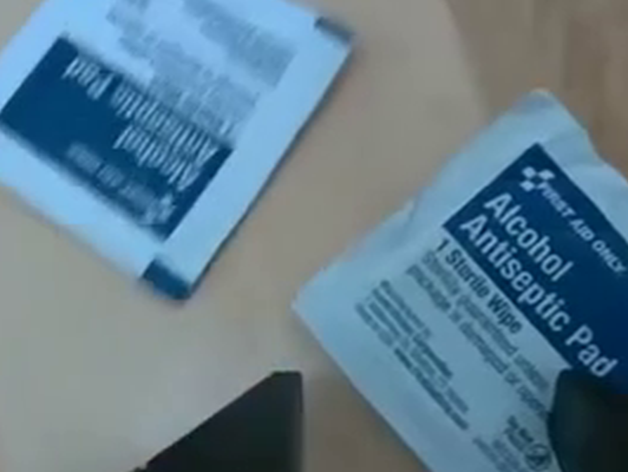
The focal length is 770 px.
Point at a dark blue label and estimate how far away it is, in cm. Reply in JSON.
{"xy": [81, 114], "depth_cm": 10.5}
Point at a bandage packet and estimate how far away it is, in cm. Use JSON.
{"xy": [527, 279], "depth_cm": 9.7}
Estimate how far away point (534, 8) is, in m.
0.101
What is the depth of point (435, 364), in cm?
9.7
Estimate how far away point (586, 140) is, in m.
0.098
